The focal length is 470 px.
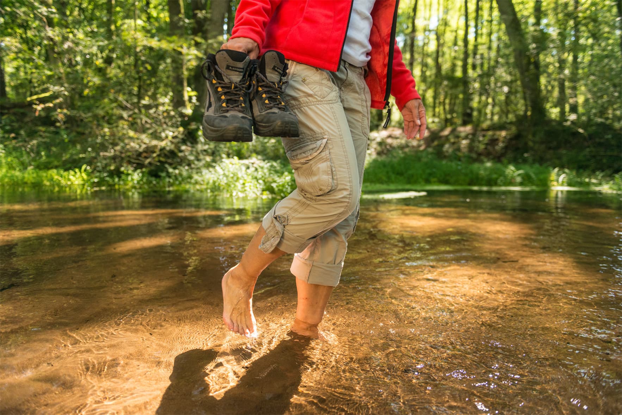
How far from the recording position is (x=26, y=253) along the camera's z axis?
3361 millimetres

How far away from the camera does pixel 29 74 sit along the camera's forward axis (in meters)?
11.8

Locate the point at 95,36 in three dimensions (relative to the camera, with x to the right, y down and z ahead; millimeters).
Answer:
(-5047, -4010, 10922)

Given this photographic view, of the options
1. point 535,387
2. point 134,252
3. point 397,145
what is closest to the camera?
point 535,387

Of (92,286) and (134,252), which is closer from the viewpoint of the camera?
(92,286)

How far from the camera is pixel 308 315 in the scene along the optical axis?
6.59 ft

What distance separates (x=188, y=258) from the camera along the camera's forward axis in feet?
10.9

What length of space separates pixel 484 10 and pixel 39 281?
29.9 m

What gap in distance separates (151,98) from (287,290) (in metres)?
10.6

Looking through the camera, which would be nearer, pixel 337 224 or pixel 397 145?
pixel 337 224

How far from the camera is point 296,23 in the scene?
1924 mm

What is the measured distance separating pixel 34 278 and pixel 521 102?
19.6 meters

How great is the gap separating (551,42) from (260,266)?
1711cm

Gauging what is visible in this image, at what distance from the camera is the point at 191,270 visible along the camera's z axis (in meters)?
3.01

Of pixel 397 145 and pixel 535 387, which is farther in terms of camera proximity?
pixel 397 145

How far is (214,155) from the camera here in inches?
433

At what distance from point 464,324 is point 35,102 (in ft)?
54.0

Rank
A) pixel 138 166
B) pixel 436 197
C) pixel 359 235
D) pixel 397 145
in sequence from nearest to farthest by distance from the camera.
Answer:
pixel 359 235 → pixel 436 197 → pixel 138 166 → pixel 397 145

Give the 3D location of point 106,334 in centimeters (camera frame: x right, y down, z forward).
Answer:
(-85, 52, 192)

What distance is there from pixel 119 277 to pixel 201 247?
3.08 feet

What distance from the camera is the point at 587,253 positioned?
3.57 m

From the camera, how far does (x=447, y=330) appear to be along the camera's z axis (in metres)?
2.02

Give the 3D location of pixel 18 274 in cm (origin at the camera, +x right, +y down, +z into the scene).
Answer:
(-176, 40, 280)
